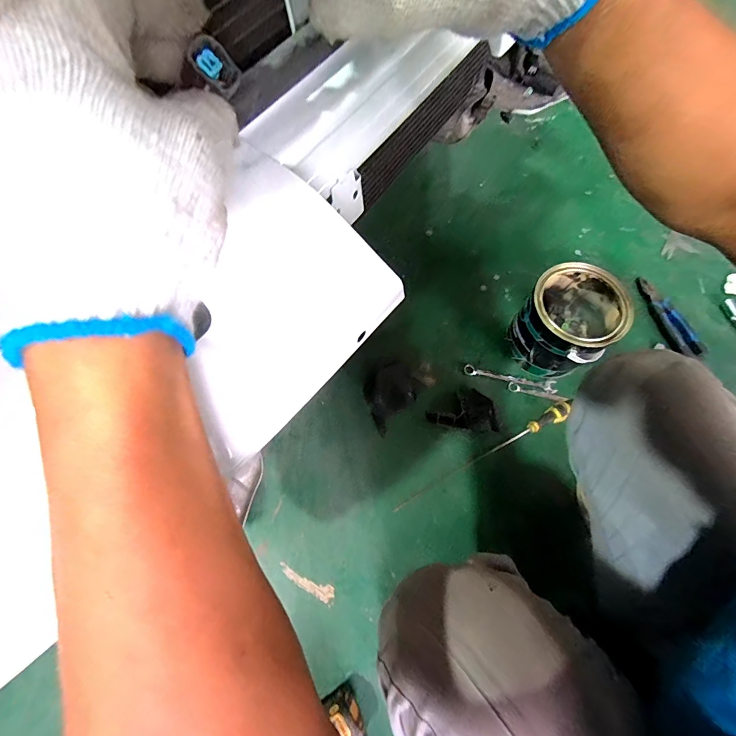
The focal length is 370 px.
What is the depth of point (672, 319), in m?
0.77
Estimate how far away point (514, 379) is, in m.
0.74
